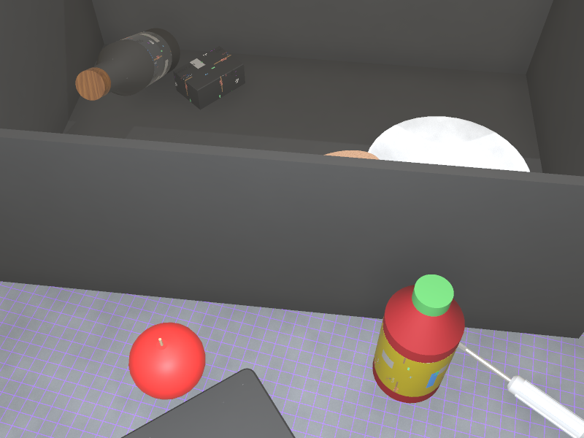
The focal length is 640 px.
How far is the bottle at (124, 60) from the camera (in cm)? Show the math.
Real span ≈ 5.8 cm
Opposite edges: (117, 40), (137, 92)
Span in pixels = √((137 − 117)² + (92 − 40)²) = 56 px
Depth = focal length × real span / span in pixels = 640 × 5.8 / 56 = 66.3 cm
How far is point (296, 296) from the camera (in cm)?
61.8
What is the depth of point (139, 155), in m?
0.479
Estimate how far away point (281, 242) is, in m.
0.549
